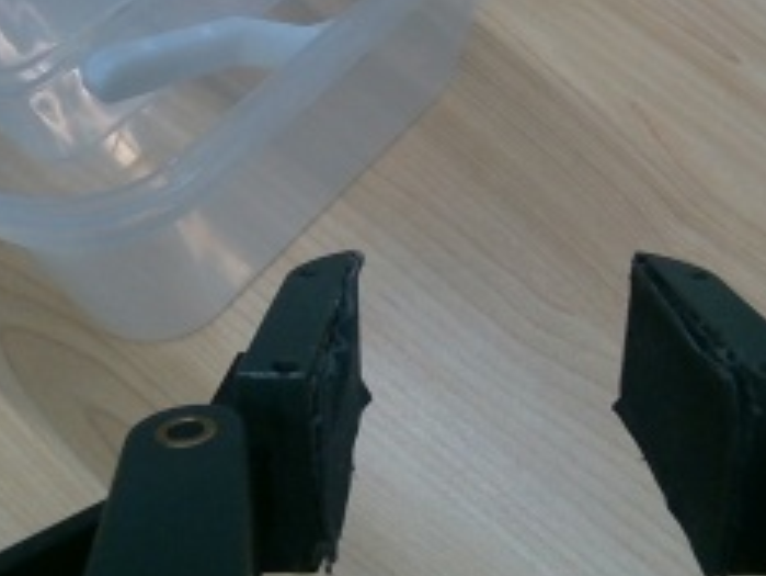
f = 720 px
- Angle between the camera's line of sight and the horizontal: 69°
